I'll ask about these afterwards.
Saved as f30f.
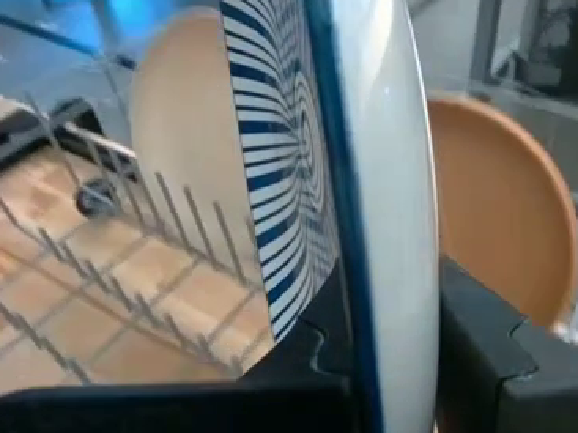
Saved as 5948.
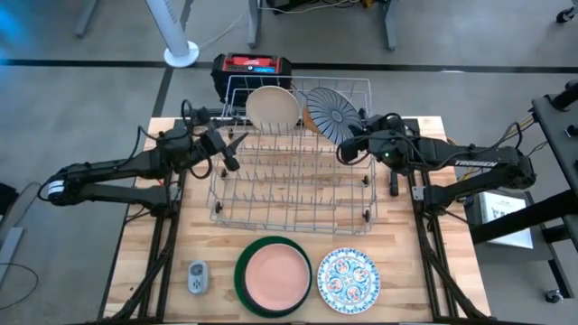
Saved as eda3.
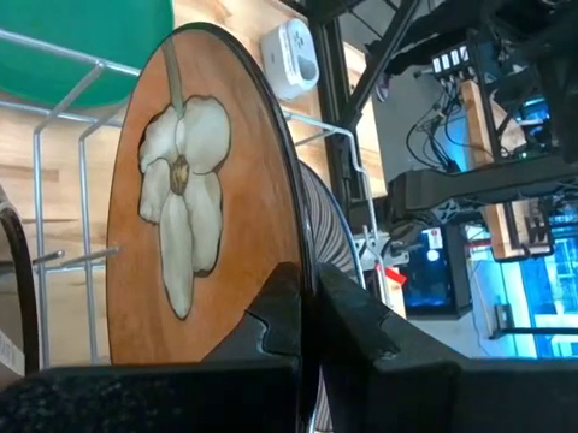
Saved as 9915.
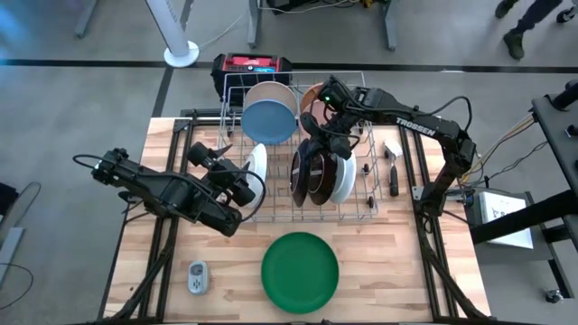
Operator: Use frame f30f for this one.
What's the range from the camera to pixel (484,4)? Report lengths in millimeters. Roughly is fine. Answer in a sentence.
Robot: Looking through the camera, pixel (484,4) is about 1792 millimeters away.
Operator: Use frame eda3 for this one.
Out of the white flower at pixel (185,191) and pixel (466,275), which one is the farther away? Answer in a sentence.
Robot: When the white flower at pixel (185,191) and pixel (466,275) are compared by camera distance, the farther is pixel (466,275).
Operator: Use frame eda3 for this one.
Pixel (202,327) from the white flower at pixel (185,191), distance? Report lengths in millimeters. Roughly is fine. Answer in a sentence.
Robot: The actual distance between pixel (202,327) and the white flower at pixel (185,191) is close to 52 millimeters.
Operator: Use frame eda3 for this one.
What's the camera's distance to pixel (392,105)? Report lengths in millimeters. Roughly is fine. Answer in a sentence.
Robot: The image puts pixel (392,105) at a depth of 2605 millimeters.
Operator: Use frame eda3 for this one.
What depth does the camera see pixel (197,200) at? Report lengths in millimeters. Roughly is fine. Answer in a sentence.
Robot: From where the picture was taken, pixel (197,200) is about 146 millimeters away.
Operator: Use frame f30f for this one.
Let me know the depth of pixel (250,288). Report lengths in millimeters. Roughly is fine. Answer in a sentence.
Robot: Pixel (250,288) has a depth from the camera of 486 millimeters.
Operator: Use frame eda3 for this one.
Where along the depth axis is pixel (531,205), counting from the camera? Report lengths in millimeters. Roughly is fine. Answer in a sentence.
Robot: Pixel (531,205) is at a depth of 2080 millimeters.
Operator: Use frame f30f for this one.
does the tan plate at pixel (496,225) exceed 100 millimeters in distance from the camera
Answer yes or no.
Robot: yes
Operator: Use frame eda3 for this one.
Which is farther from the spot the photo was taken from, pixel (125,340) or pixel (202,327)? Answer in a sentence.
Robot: Comparing pixel (125,340) with pixel (202,327), the object at greater depth is pixel (125,340).
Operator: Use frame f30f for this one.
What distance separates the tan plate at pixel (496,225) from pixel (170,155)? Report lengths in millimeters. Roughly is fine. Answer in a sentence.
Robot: The tan plate at pixel (496,225) and pixel (170,155) sit about 300 millimeters from each other.
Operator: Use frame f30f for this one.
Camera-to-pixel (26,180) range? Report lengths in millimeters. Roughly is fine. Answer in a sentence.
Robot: The distance between the lens and pixel (26,180) is 656 millimeters.
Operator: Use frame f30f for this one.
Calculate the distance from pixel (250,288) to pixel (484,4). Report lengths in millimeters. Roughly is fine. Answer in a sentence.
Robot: The segment joining pixel (250,288) and pixel (484,4) has a length of 1738 millimeters.
